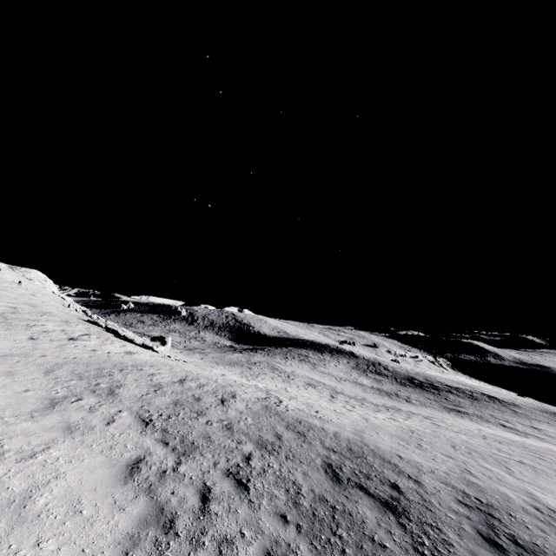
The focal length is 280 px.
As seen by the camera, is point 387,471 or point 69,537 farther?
point 387,471

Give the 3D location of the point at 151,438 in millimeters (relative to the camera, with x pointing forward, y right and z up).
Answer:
(8648, -3932, -4986)

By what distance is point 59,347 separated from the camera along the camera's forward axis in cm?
1388

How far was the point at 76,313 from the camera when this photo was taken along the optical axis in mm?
27969

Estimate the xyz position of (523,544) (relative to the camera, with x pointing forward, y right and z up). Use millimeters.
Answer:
(7039, 6214, -6742)

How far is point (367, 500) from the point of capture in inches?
304

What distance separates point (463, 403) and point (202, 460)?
175 feet

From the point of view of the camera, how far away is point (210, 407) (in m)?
11.9

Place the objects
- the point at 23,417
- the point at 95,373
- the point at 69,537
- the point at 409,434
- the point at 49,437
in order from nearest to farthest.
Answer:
the point at 69,537 → the point at 49,437 → the point at 23,417 → the point at 95,373 → the point at 409,434

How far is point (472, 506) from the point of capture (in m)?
8.23

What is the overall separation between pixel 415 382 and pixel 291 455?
59.1 metres

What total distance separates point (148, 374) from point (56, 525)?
9.23 meters

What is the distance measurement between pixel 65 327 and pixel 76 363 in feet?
23.8

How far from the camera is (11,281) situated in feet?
101

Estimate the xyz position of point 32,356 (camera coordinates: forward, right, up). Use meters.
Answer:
(11.90, -10.50, -3.37)

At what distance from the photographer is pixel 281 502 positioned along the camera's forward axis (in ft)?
23.3

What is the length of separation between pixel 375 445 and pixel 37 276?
191ft

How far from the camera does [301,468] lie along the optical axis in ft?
28.5

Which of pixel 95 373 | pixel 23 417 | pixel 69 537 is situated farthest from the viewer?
pixel 95 373

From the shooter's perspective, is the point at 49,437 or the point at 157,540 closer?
the point at 157,540

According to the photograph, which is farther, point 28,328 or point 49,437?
point 28,328

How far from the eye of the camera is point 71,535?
16.7 feet

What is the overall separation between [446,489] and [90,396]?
41.1ft
